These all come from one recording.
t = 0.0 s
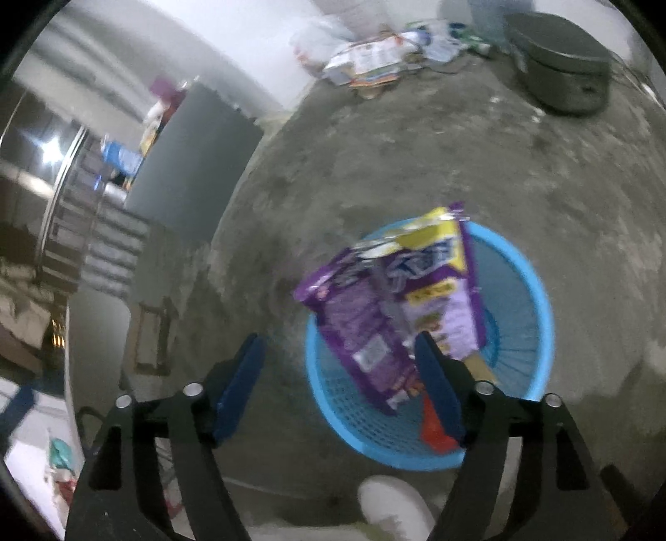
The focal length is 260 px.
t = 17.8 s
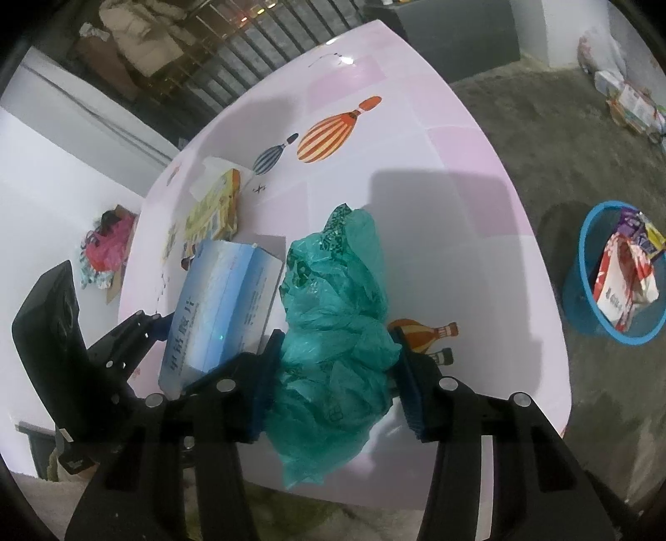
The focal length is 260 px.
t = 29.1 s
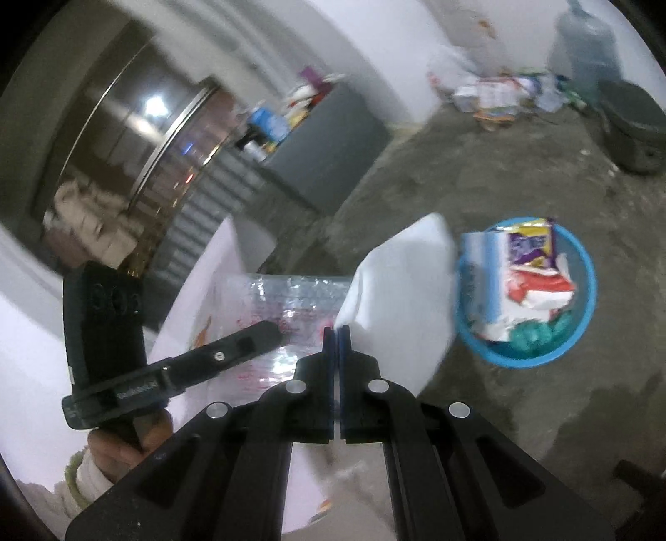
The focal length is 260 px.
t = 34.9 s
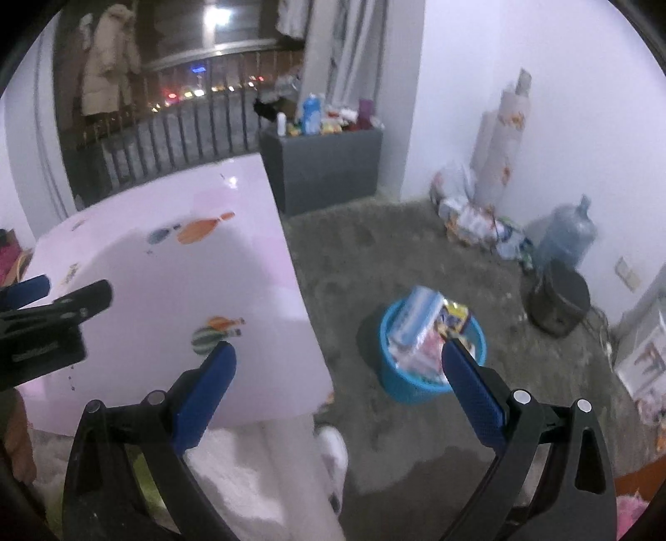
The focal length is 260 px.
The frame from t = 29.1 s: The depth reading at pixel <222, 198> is 219.6 centimetres.
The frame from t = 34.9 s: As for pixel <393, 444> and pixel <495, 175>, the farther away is pixel <495, 175>.
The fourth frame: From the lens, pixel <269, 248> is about 31.9 centimetres away.
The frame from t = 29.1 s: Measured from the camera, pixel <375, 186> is 105.4 centimetres away.
